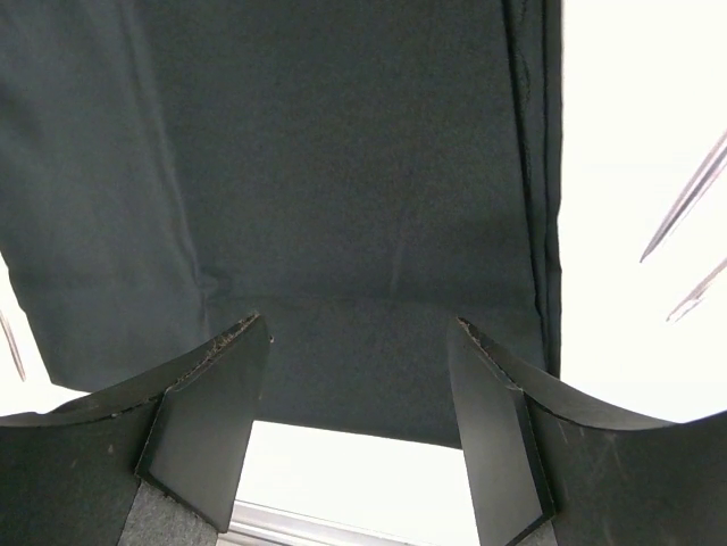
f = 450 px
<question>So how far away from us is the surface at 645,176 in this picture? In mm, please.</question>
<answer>202 mm</answer>
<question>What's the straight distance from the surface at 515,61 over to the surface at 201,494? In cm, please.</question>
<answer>20.7 cm</answer>
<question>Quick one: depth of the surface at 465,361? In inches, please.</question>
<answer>4.8 in</answer>
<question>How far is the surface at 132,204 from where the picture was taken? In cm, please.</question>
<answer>33.0 cm</answer>
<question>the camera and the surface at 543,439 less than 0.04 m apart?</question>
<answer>no</answer>
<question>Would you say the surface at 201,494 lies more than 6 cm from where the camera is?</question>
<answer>yes</answer>
